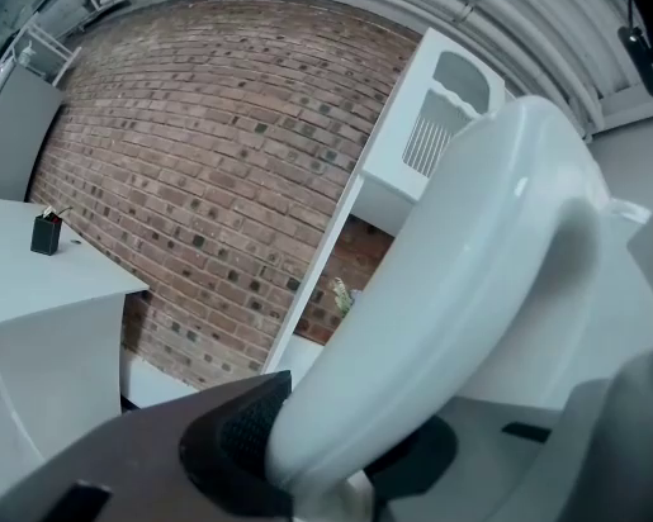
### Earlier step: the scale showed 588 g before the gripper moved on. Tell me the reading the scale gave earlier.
The scale read 588 g.

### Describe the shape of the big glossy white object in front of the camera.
Long and curved, with rounded edges

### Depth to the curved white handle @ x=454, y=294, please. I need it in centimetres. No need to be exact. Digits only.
4

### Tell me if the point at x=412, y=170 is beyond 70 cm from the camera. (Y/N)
N.

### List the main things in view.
Curved white object, dark gripper, patterned wall, white furniture, small black container

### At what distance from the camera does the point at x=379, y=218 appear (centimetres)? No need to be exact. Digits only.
54

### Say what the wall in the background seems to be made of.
Brick

